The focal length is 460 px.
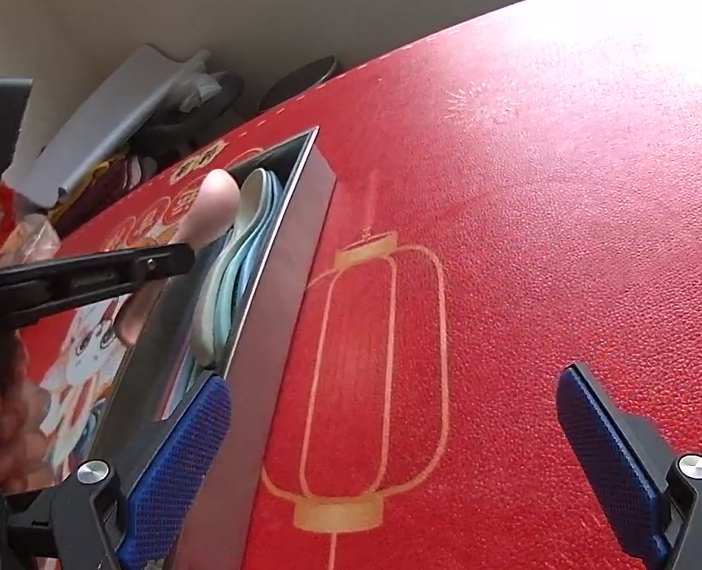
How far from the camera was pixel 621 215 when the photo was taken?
0.17m

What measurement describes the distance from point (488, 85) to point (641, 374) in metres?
0.25

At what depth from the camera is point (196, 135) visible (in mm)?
1119

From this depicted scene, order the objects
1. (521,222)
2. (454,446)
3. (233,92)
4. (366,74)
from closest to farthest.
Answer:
(454,446) < (521,222) < (366,74) < (233,92)

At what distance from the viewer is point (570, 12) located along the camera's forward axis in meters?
0.33

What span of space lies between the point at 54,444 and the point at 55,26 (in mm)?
1409

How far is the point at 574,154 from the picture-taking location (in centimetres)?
21.3

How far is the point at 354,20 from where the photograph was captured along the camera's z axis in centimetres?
105.8

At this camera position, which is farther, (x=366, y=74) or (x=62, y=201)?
(x=62, y=201)

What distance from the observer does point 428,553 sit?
0.13m

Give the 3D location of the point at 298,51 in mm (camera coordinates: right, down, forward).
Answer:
(-156, -639, 1138)

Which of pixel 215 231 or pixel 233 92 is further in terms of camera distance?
pixel 233 92

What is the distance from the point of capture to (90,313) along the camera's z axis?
0.43 metres

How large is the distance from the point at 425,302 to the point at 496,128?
0.437ft

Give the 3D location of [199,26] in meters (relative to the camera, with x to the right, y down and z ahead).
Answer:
(-0.448, -0.726, 1.107)

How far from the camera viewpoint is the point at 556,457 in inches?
5.12

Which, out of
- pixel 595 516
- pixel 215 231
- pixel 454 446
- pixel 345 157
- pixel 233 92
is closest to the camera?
pixel 595 516

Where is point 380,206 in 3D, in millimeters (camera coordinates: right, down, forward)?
(17, -47, 273)

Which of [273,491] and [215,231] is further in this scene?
[215,231]

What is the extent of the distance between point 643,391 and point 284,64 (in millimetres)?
1265

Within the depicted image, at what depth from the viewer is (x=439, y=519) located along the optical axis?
138 millimetres

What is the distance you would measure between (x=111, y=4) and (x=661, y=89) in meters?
1.45

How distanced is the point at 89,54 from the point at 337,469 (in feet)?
5.11
